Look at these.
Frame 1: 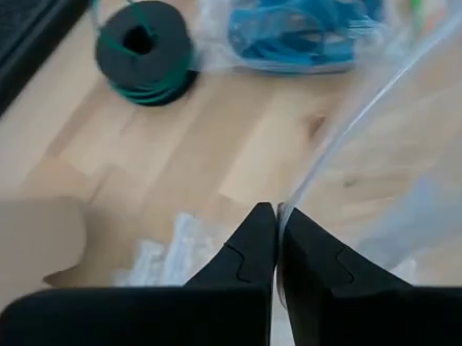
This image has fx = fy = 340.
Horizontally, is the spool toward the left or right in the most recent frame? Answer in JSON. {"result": "left"}
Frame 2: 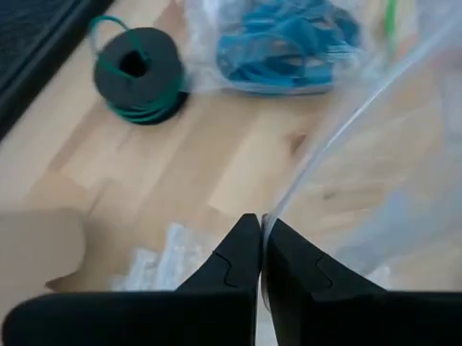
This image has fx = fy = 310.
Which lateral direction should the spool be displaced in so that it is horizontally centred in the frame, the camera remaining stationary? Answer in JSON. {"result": "right"}
